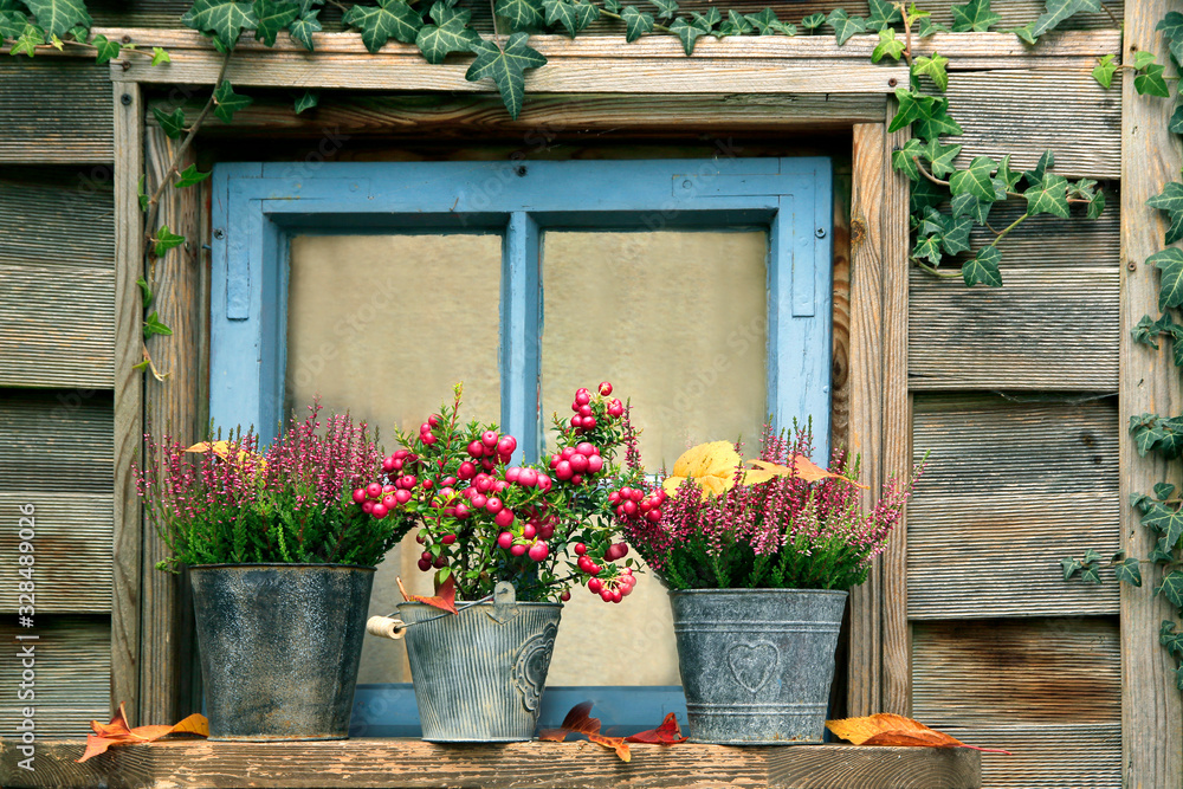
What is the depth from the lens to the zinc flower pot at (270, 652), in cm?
412.1
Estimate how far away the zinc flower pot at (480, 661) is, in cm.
404.7
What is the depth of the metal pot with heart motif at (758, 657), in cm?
404.7
